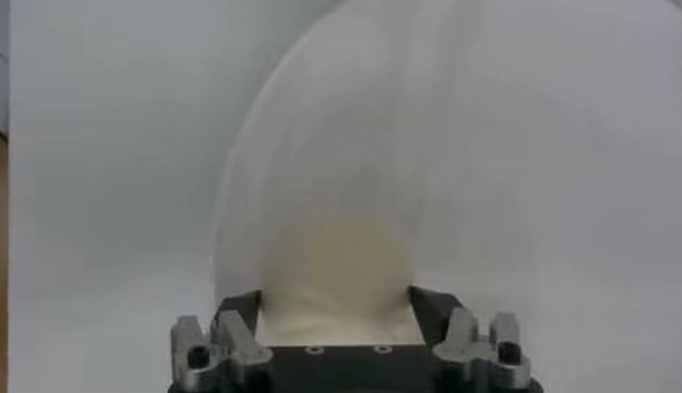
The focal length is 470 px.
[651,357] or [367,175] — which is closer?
[367,175]

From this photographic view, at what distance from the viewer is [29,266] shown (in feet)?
0.725

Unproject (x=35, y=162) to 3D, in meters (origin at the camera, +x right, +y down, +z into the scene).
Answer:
(-0.148, -0.016, 0.219)

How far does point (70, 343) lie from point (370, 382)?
0.545 ft

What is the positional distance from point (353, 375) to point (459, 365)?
34 millimetres

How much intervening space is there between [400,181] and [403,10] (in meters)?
0.084

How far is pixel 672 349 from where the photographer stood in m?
0.278

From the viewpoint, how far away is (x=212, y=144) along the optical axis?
23.3 cm

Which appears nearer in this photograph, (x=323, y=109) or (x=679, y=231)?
(x=323, y=109)

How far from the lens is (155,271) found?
23.1cm

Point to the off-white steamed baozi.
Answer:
(338, 258)

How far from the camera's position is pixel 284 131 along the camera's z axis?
0.754 feet

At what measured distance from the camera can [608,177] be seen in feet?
0.868

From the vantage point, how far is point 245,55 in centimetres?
23.3

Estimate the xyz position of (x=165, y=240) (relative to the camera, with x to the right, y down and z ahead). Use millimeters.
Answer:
(-88, 22, 231)

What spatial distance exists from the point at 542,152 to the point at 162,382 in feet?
0.759

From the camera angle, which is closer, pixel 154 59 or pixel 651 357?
pixel 154 59

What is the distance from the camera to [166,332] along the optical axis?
234mm
